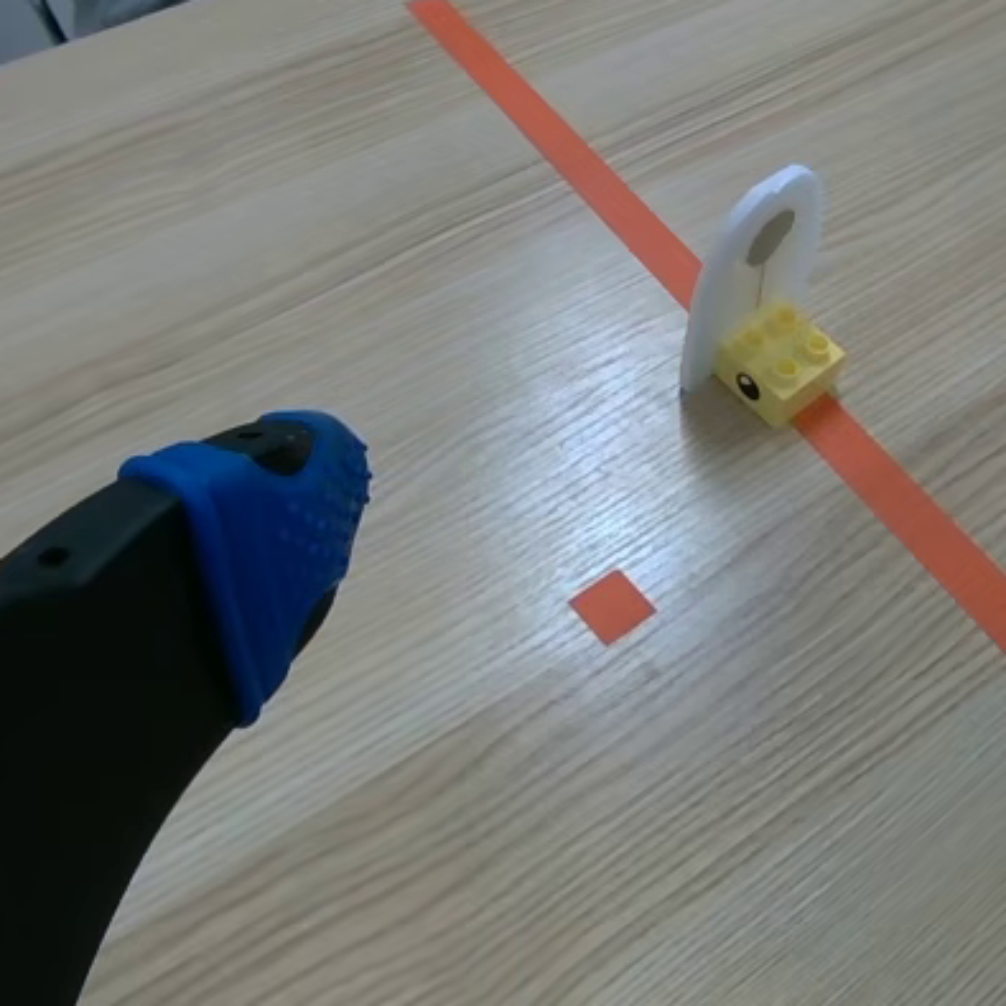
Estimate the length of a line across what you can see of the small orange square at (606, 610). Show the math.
Actual size ~ 1.9 cm
Edge pixels: (588, 626), (635, 588)
Size in pixels = sqrt((635 - 588)**2 + (626 - 588)**2) = 60 px
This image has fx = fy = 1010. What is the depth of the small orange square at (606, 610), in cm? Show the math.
Depth = focal length * actual size / size in pixels = 1010 * 1.9 / 60 = 32.0 cm
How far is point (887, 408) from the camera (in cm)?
36.3
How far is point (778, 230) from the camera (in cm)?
32.4
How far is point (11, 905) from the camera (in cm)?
7.0
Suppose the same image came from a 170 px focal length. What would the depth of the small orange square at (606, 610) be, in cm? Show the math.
Depth = focal length * actual size / size in pixels = 170 * 1.9 / 60 = 5.4 cm
